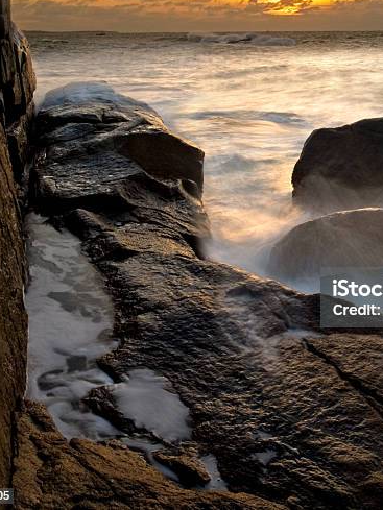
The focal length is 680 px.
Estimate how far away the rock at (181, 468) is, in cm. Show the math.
Edges: (166, 447), (208, 484)
Actual span ≈ 24.4 cm
Span in the image = sqrt((208 - 166)^2 + (484 - 447)^2) = 56 px
Depth = focal length * actual span / span in the image = 680 * 24.4 / 56 = 296.3 cm
